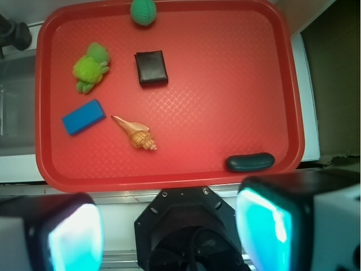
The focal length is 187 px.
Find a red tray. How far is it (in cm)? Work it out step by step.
Position in the image: (271, 68)
Opposite edges: (35, 98), (297, 87)
Apparent size = √((297 − 35)² + (98 − 87)²) = 262 px
Real size ≈ 40.9 cm
Depth = focal length × real size / apparent size = 187 × 40.9 / 262 = 29.2 cm
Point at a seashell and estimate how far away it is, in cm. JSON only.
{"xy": [136, 134], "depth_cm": 25.5}
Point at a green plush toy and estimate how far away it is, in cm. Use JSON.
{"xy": [91, 67], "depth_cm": 25.9}
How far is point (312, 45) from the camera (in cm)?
29.5
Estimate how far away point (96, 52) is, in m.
0.259
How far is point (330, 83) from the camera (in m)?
0.273
